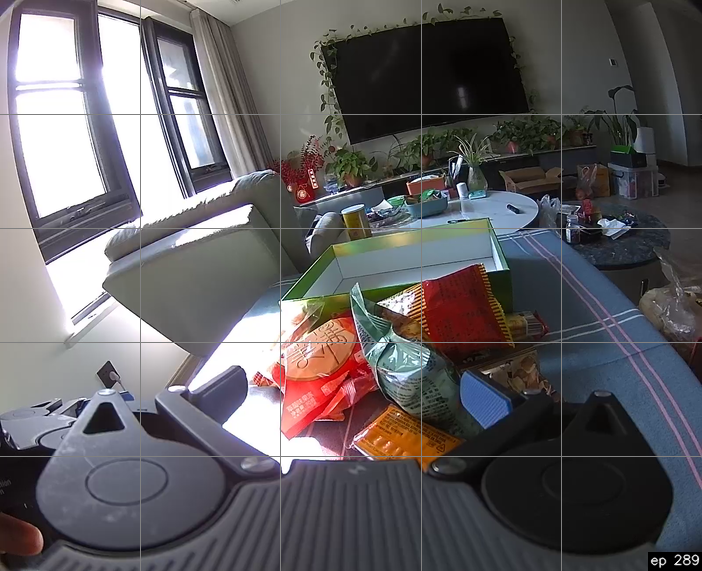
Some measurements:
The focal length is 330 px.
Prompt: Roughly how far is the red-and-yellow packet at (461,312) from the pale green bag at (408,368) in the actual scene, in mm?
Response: 112 millimetres

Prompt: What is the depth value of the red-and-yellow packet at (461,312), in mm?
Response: 261 millimetres

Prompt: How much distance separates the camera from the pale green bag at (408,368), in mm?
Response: 169 millimetres

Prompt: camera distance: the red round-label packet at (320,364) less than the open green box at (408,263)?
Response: yep

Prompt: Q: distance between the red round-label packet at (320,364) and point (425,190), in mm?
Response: 1176 millimetres

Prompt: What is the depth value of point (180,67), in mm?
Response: 1754 millimetres

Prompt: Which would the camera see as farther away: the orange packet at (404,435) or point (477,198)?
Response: point (477,198)

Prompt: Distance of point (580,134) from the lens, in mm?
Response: 2024 millimetres

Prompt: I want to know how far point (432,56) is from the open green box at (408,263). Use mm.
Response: 2387 millimetres

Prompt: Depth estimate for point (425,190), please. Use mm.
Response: 1282 millimetres

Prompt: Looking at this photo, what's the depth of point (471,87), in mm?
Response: 2101 millimetres

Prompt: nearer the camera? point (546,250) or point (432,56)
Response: point (546,250)

